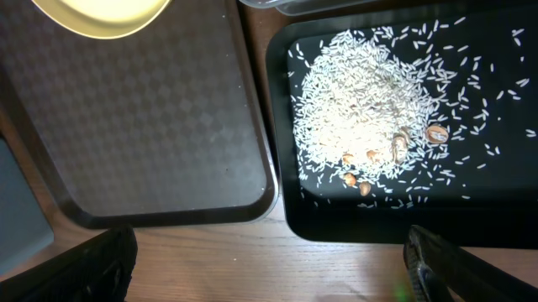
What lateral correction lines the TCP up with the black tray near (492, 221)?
right 0.20 metres
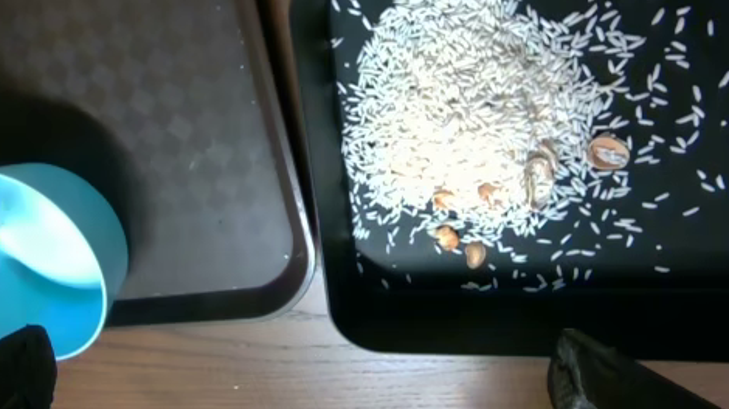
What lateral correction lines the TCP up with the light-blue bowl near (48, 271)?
left 0.16 metres
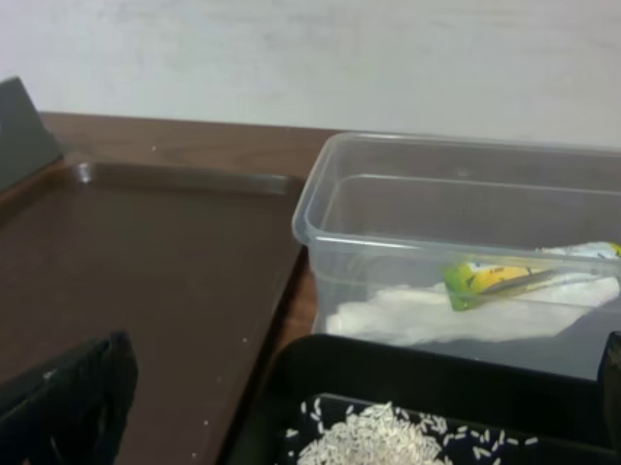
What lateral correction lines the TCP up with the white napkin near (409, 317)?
right 0.03 metres
